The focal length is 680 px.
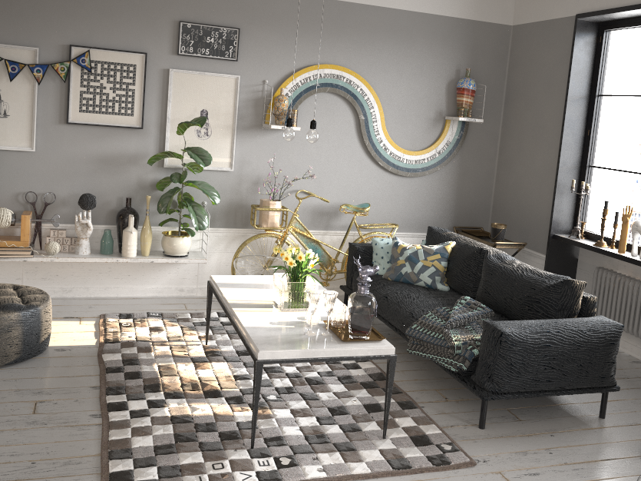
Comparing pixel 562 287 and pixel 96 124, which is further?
pixel 96 124

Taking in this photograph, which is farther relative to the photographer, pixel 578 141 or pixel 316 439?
pixel 578 141

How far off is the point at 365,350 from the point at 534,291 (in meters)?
1.35

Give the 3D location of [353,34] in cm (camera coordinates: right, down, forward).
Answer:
(29, -180, 586)

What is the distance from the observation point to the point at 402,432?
144 inches

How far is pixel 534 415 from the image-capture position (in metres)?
4.05

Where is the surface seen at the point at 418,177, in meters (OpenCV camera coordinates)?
(0.92, -0.60, 6.34)

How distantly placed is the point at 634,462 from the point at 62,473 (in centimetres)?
280

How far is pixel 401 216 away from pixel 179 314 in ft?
7.46

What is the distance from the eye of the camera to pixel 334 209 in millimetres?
6137

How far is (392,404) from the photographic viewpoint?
399cm

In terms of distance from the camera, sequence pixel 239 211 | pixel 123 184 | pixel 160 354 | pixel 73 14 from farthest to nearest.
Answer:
1. pixel 239 211
2. pixel 123 184
3. pixel 73 14
4. pixel 160 354

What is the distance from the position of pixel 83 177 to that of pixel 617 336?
13.2 ft

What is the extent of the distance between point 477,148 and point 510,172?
38 cm

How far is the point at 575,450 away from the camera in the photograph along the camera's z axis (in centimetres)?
365

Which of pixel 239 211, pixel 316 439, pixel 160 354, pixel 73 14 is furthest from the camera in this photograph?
pixel 239 211

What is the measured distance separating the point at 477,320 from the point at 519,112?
2763mm

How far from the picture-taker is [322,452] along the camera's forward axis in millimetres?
3373

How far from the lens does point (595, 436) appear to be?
12.6ft

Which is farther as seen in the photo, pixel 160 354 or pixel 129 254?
pixel 129 254

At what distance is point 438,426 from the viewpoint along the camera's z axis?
3.78 m

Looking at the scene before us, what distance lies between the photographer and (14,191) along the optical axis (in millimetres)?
5277

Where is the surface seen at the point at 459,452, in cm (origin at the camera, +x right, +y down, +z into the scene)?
(70, 106, 348)
